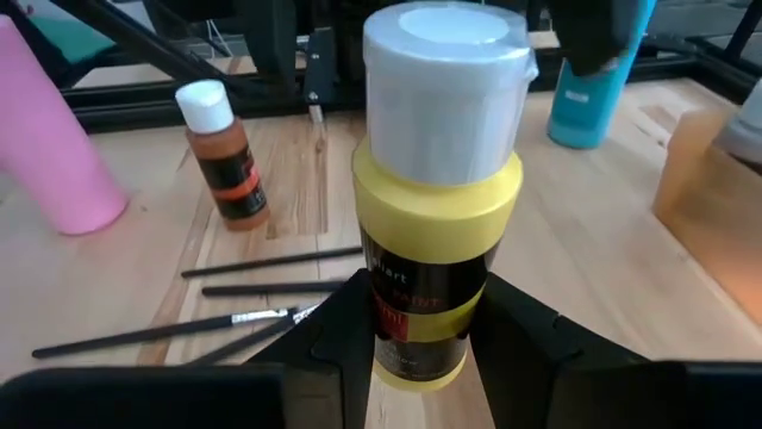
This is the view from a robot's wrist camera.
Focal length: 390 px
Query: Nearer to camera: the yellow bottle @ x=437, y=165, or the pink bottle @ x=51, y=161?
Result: The yellow bottle
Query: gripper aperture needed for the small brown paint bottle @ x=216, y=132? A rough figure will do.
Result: 3 centimeters
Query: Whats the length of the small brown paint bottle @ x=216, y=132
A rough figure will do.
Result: 10 centimeters
